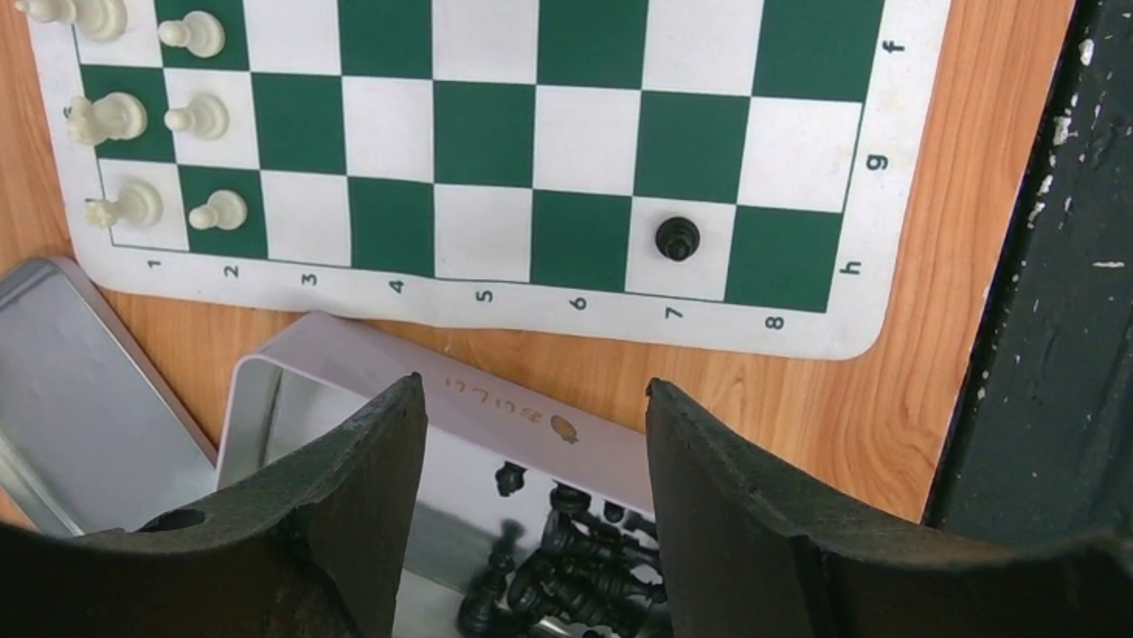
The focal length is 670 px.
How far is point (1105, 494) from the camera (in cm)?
25.1
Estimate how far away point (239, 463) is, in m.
0.278
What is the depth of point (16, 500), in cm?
33.9
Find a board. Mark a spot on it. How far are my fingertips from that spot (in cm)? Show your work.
Where the fingertips would meet: at (534, 389), depth ≈ 14.9 cm
Board: at (508, 95), depth ≈ 24.0 cm
Forward = object depth − fingertip depth = 24.0 − 14.9 = 9.1 cm
Right of the fingertips ≈ -1.0 cm
Down from the fingertips ≈ -9.4 cm
Total distance = √(forward² + right² + down²) = √(9.1² + (-1.0)² + (-9.4)²) = 13.1 cm
